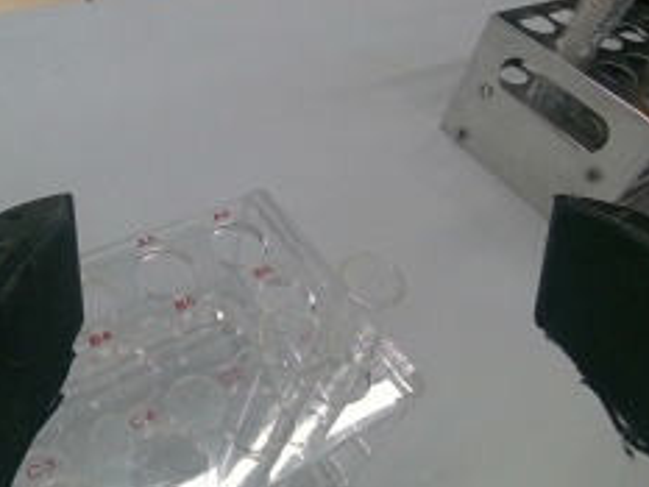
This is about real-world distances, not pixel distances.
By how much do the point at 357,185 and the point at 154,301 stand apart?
0.565 feet

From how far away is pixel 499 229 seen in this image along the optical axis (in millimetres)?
315

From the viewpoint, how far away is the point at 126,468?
0.425 feet

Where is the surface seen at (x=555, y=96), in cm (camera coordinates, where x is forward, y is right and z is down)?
(30.9, 11.2, -7.3)

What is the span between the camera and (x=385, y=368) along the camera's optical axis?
0.16 meters

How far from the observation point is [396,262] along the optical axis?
0.927 ft

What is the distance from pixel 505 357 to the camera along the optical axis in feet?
0.86

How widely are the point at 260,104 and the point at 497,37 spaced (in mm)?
127

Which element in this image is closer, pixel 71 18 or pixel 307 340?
pixel 307 340

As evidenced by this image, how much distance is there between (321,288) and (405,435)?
0.09m

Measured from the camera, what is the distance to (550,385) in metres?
0.26

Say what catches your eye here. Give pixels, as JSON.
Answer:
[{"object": "clear plastic well plate", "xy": [215, 357]}]

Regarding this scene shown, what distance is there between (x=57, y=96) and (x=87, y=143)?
0.04m

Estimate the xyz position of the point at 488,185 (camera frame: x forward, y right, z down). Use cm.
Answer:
(33.6, 8.6, -3.2)

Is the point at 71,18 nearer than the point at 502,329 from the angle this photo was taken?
No

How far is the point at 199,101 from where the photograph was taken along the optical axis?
326 mm

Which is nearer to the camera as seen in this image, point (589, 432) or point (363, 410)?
point (363, 410)

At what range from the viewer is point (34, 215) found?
3.30 inches
